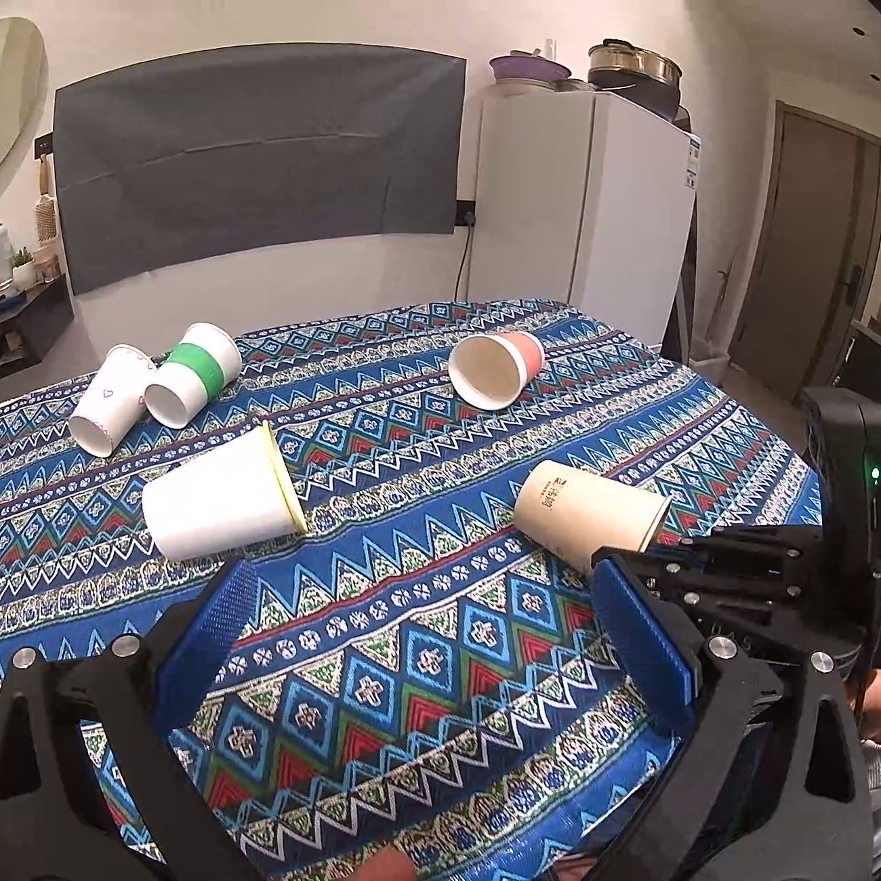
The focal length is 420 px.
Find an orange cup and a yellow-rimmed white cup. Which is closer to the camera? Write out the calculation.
Orange cup: at (495, 370), depth ≈ 38.4 cm
Yellow-rimmed white cup: at (221, 502), depth ≈ 21.2 cm
Depths: 21.2 < 38.4
Closer: yellow-rimmed white cup
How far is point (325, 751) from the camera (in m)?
0.155
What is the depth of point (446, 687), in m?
0.189
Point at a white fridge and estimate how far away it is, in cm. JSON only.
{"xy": [587, 211], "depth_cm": 82.7}
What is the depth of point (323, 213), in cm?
101.8
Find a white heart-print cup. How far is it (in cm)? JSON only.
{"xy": [109, 400], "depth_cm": 29.3}
